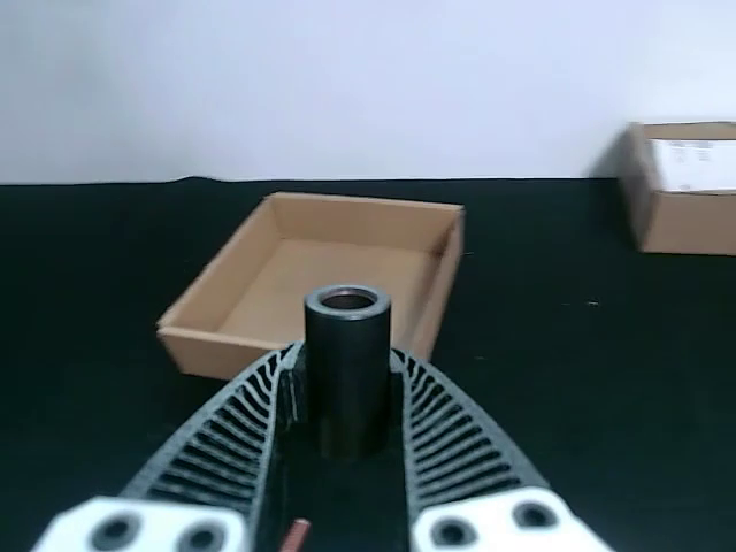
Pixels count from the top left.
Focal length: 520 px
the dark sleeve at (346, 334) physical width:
1.9 cm
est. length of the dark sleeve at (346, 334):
4.0 cm
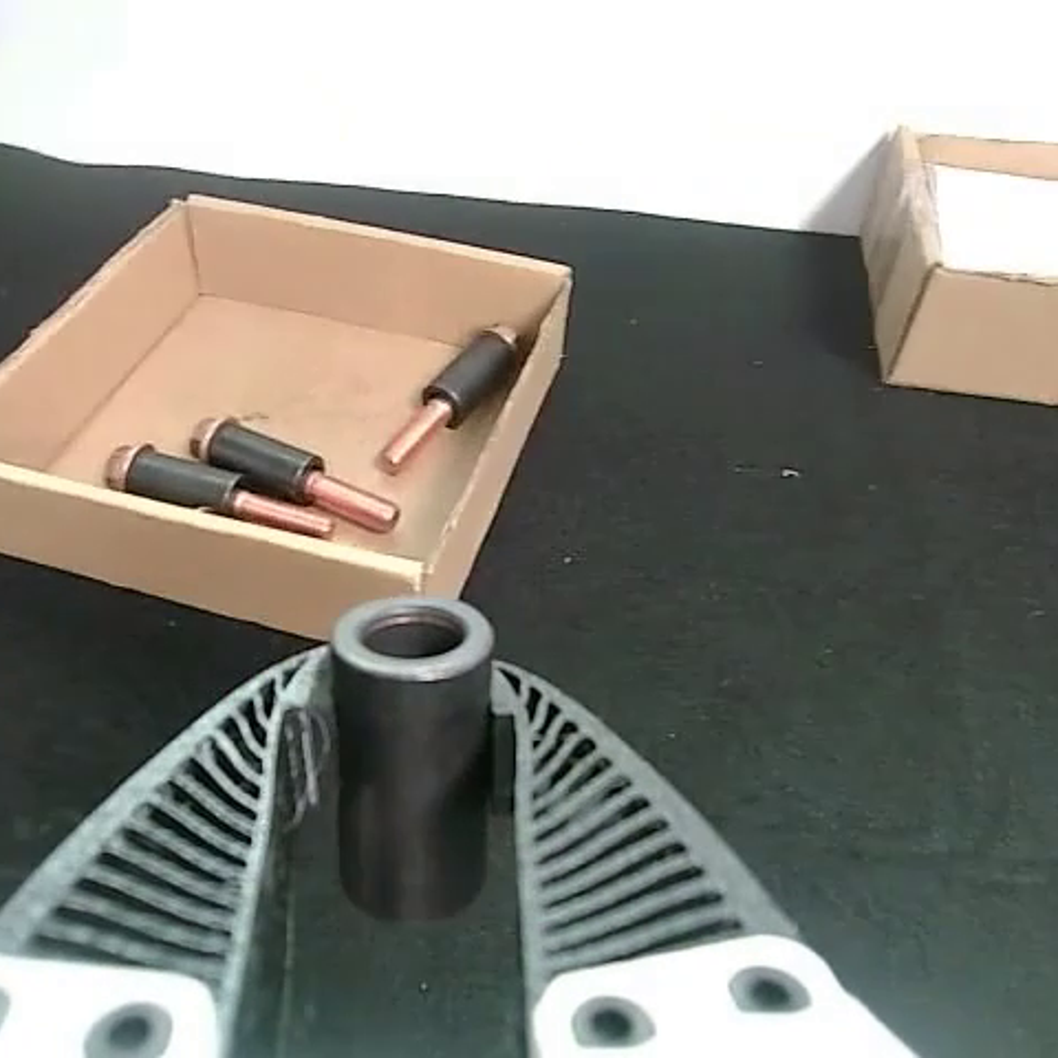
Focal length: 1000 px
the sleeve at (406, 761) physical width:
1.8 cm
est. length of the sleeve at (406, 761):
4.0 cm
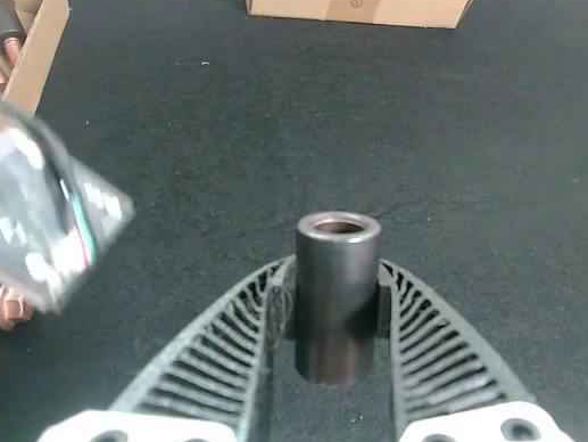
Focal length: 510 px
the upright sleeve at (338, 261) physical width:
1.9 cm
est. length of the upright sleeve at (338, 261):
4.1 cm
